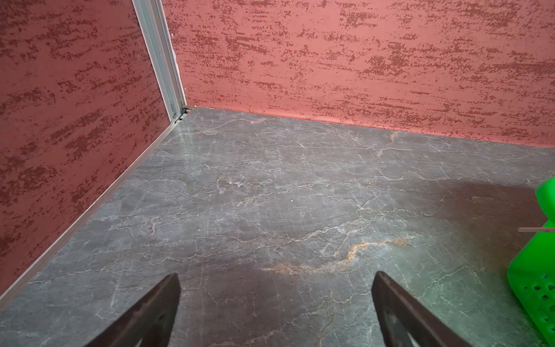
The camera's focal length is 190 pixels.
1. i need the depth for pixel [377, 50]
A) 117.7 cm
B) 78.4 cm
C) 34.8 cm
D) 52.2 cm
C)
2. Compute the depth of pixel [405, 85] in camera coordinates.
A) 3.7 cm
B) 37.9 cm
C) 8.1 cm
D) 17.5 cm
B)
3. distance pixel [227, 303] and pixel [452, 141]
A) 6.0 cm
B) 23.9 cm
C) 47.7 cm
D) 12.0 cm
C)
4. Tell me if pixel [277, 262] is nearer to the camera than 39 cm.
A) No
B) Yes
B)
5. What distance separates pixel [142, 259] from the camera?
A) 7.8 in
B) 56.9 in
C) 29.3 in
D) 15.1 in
A)
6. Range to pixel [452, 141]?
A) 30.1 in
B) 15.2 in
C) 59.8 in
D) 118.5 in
B)
